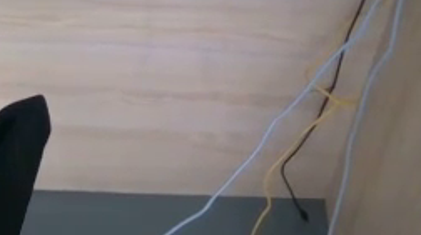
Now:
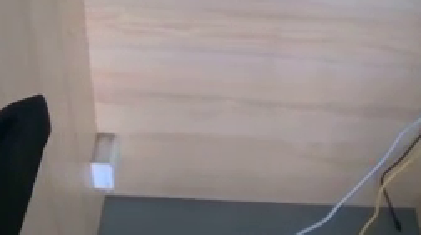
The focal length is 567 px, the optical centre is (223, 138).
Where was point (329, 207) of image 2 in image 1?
[237, 199]
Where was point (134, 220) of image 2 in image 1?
[37, 213]
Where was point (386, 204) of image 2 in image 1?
[289, 194]
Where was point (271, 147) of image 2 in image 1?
[166, 138]
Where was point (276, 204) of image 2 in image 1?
[183, 196]
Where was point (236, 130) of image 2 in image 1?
[127, 122]
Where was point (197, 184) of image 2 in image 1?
[100, 176]
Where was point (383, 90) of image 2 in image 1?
[267, 80]
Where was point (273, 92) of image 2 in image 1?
[156, 82]
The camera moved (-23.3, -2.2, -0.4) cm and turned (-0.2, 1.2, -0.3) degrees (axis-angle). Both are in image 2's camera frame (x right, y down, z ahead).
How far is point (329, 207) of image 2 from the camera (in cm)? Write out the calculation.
Same point in image 1: (237, 199)
Lens distortion: small
Corrected for the turn = (237, 199) rotated by (0.2, -1.2, 0.3) degrees = (225, 197)
Parallax in x = 225 - 329 = -104 px
Pixels from centre = 225 - 223 = 2 px
Depth = (focal length * move right - pixels from centre * move ahead) / parallax = (567 * (-23.3) - 2 * (-0.4)) / (-104) = (-13211.1 - (-0.8)) / (-104) = -13210.3 / (-104) = 127.0 cm
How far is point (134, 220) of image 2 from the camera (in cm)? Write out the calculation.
Same point in image 1: (37, 213)
Lens distortion: small
Corrected for the turn = (37, 213) rotated by (0.2, -1.2, 0.3) degrees = (23, 211)
Parallax in x = 23 - 134 = -111 px
Pixels from centre = 23 - 223 = -200 px
Depth = (focal length * move right - pixels from centre * move ahead) / parallax = (567 * (-23.3) - (-200) * (-0.4)) / (-111) = (-13211.1 - 80) / (-111) = -13291.1 / (-111) = 119.7 cm
